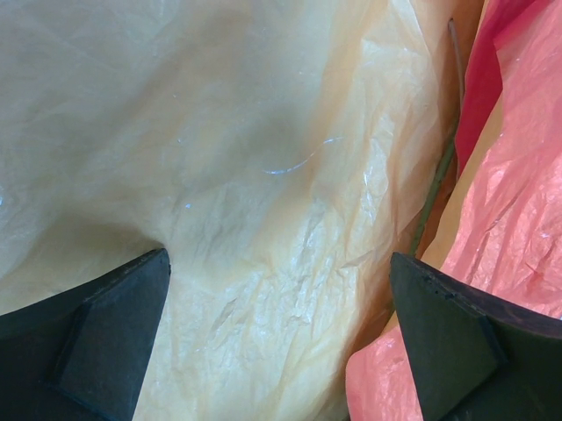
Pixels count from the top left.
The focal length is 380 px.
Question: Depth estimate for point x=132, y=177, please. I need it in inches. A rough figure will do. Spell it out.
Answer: Five inches

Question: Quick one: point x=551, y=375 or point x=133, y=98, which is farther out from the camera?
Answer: Point x=133, y=98

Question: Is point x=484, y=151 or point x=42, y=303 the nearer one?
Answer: Point x=42, y=303

